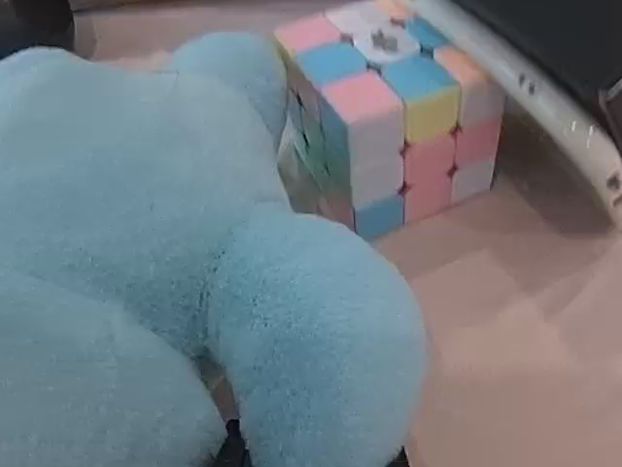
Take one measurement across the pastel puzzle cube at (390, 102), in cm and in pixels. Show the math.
Real span ≈ 7.6 cm
Endpoints: (352, 3), (434, 214)
Span in the image = sqrt((434 - 352)^2 + (214 - 3)^2) = 226 px
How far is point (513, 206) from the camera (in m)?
0.205
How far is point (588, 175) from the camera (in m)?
0.148
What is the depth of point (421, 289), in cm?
19.0
